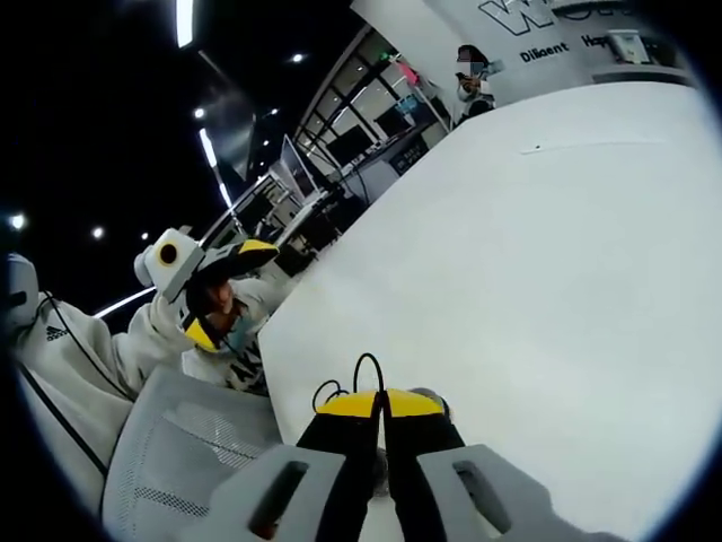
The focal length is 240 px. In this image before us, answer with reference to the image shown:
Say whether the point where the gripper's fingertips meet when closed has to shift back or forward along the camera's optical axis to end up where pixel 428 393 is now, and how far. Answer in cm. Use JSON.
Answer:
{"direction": "forward", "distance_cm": 2.1}

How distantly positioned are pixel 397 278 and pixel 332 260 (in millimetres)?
281

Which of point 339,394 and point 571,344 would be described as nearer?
point 571,344

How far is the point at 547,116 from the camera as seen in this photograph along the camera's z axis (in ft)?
1.177

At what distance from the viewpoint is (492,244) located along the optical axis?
236mm

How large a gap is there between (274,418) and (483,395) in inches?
11.43

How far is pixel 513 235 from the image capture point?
221mm

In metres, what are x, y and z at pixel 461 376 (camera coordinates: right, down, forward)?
(0.068, 0.074, 0.159)

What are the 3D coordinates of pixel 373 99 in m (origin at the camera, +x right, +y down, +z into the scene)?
(0.038, -2.854, 3.081)

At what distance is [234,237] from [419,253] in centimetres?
597.7

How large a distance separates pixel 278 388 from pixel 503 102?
1371mm

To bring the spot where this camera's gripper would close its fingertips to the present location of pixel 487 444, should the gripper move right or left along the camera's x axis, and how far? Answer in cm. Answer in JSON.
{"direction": "right", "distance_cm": 6.8}

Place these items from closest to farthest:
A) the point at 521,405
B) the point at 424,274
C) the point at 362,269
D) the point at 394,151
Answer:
the point at 521,405 → the point at 424,274 → the point at 362,269 → the point at 394,151

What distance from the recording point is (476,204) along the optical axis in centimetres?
31.2

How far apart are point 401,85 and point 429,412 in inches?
147.78

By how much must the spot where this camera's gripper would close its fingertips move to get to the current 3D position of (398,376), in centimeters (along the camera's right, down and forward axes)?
(2.0, 2.7, 7.4)

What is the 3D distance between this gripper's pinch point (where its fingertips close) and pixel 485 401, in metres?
0.076

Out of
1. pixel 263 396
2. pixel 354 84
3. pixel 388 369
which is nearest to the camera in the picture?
pixel 388 369

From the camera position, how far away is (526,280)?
6.91 inches

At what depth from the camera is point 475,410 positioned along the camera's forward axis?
0.132 meters

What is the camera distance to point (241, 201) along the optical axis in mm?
4964

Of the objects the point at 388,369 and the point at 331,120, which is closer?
the point at 388,369

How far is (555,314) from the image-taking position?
136 millimetres

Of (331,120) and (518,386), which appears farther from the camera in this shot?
(331,120)

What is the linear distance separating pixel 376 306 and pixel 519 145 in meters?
0.420

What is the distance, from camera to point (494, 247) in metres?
0.231

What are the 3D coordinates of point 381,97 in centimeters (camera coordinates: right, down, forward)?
(15.9, -279.0, 295.1)
